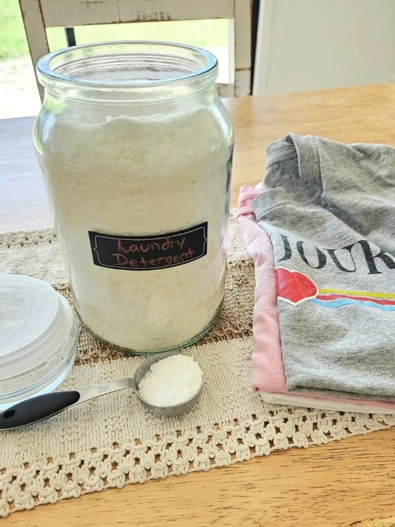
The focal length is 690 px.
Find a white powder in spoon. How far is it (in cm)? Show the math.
Location: (171, 381)
Edges: (140, 395), (200, 368)
Span in the image = √((200 - 140)² + (395 - 368)²) = 66 px
Actual span ≈ 4.8 cm
Depth = focal length · actual span / span in the image = 690 · 4.8 / 66 = 50.2 cm
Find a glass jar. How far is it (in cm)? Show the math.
Location: (139, 187)
Edges: (120, 44), (158, 349)
Span in the image = √((158 - 120)² + (349 - 44)²) = 307 px
Actual span ≈ 21.1 cm
Depth = focal length · actual span / span in the image = 690 · 21.1 / 307 = 47.4 cm
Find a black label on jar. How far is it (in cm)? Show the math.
Location: (149, 249)
Edges: (92, 254), (205, 244)
Span in the image = √((205 - 92)² + (254 - 244)²) = 113 px
Actual span ≈ 7.9 cm
Depth = focal length · actual span / span in the image = 690 · 7.9 / 113 = 48.2 cm
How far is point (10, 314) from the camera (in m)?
0.505
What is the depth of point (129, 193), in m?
0.449
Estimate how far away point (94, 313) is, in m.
0.528
